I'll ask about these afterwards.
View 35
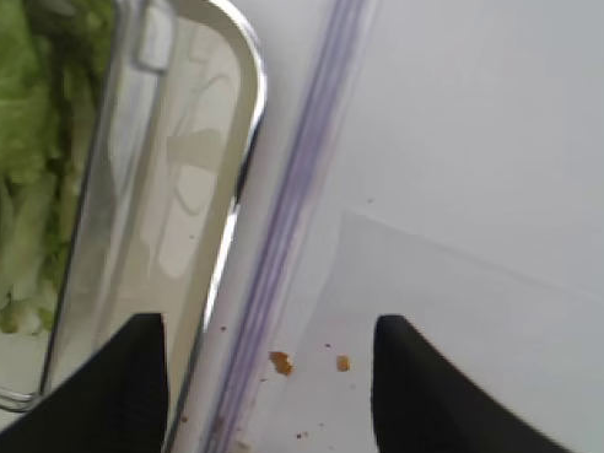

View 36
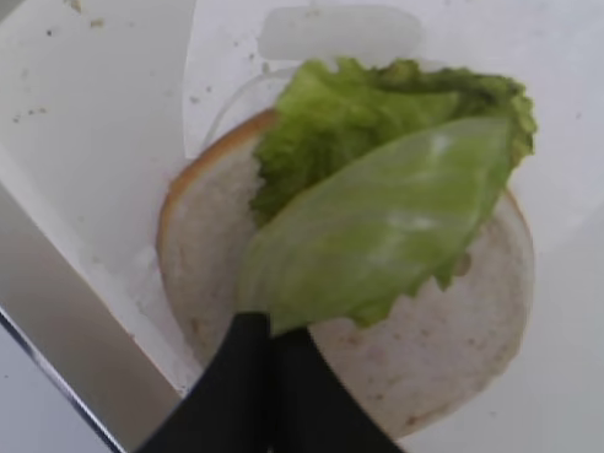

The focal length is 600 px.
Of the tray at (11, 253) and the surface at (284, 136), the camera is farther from the tray at (11, 253).
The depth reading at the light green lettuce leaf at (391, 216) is 0.113 metres.
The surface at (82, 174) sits 0.164 metres from the camera.
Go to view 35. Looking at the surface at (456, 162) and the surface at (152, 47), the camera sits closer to the surface at (152, 47).
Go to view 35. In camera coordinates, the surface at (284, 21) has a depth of 0.203 metres.
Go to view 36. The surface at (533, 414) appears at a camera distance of 0.176 metres.
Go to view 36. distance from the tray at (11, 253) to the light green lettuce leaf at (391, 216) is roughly 0.107 metres
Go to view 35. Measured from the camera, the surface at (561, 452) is 0.076 metres away.
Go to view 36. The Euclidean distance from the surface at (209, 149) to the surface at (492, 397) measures 0.105 metres.
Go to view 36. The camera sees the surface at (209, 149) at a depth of 0.150 metres.
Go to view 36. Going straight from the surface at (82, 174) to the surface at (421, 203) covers 0.098 metres.
